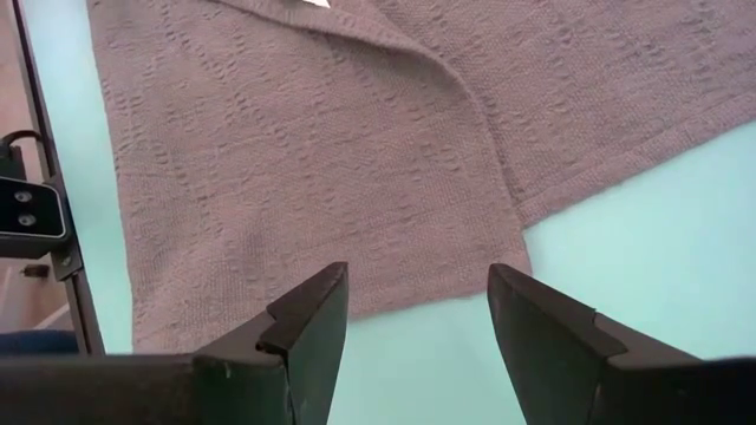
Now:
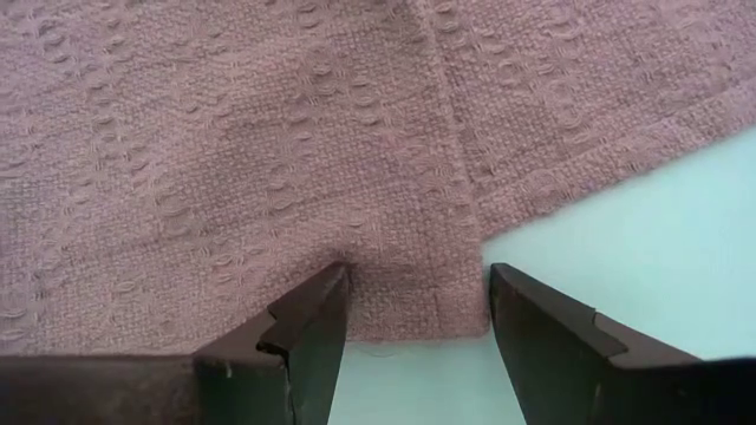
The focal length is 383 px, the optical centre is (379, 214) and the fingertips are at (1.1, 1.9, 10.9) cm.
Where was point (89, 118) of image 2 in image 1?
[299, 174]
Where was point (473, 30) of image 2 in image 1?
[507, 112]
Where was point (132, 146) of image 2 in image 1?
[324, 188]
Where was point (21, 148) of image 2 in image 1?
[266, 192]
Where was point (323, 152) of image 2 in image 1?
[427, 187]
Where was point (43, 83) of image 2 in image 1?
[276, 158]
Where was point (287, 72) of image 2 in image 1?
[407, 146]
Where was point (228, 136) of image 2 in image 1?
[377, 181]
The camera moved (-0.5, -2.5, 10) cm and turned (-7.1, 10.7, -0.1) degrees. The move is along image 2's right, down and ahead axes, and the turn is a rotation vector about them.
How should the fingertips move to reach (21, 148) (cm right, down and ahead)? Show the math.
Same point in image 1: (266, 192)
Lens distortion: small
Corrected for the turn = (266, 192) rotated by (7.1, -10.7, 0.1) degrees = (180, 140)
Disparity in x = 180 - 21 = 159 px
Pixels from centre = 180 - 379 = -199 px
Depth = (focal length * move right - pixels from centre * move ahead) / disparity = (383 * (-0.5) - (-199) * 10) / 159 = (-191.5 - (-1990)) / 159 = 1798.5 / 159 = 11.3 cm
Right of the camera = (x - centre x) * depth / focal length = (21 - 379) * 11.3 / 383 = -10.6 cm
Down from the camera = (y - centre y) * depth / focal length = (148 - 214) * 11.3 / 383 = -1.9 cm
From the fingertips = (right, down, depth) - fingertips = (-10.6, -1.9, 11.3) - (1.1, 1.9, 10.9) = (-11.7, -3.8, 0.4) cm
Would the fingertips close on that exact spot? no
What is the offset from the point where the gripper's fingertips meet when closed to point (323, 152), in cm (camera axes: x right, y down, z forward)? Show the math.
Same point in image 1: (427, 187)
Lens distortion: too large to triangulate
Depth ≈ 11.5 cm
Right of the camera = (x - centre x) * depth / focal length = (323 - 379) * 11.5 / 383 = -1.7 cm
Down from the camera = (y - centre y) * depth / focal length = (152 - 214) * 11.5 / 383 = -1.9 cm
From the fingertips = (right, down, depth) - fingertips = (-1.7, -1.9, 11.5) - (1.1, 1.9, 10.9) = (-2.8, -3.8, 0.6) cm
Would the fingertips close on that exact spot? no
